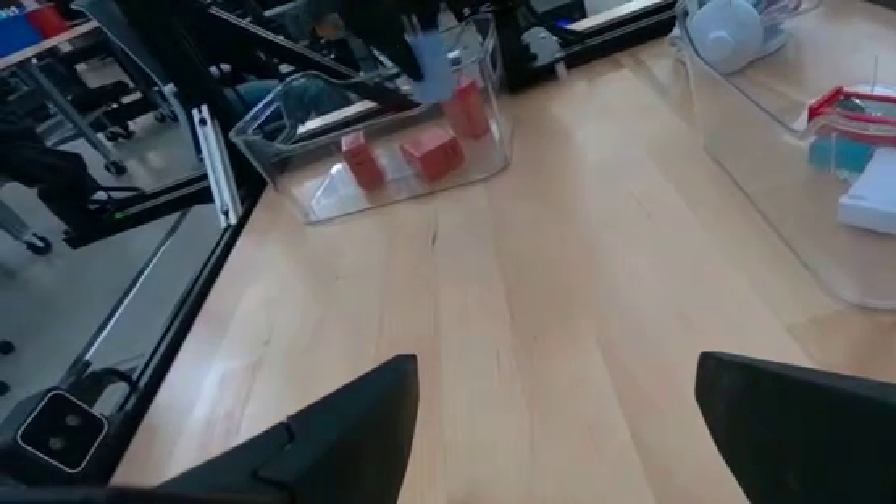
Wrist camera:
depth reading for the red block at (x=431, y=151): 0.512 m.
the red block at (x=431, y=151) in-plane fingertip correction: 0.092 m left / 0.003 m up.
